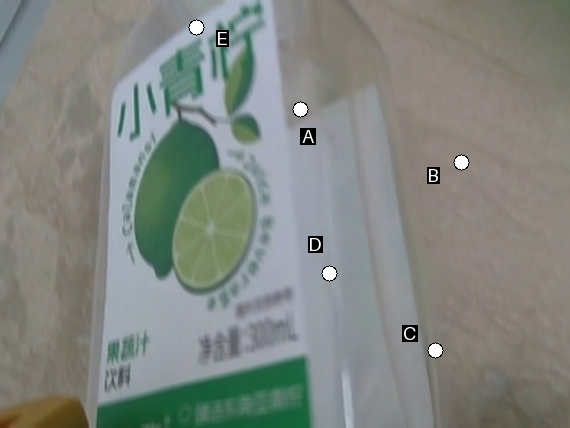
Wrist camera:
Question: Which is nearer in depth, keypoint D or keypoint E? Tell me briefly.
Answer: Looks like keypoint D.

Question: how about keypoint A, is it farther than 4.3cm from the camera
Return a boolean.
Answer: true

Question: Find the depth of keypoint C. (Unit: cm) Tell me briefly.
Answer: 11.7cm or so.

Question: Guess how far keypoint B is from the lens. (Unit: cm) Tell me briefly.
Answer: I'd say 13.1cm.

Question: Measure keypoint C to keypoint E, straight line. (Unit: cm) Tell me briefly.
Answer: Roughly 9.0cm.

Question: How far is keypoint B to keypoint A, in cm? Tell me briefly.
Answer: 5.5cm or so.

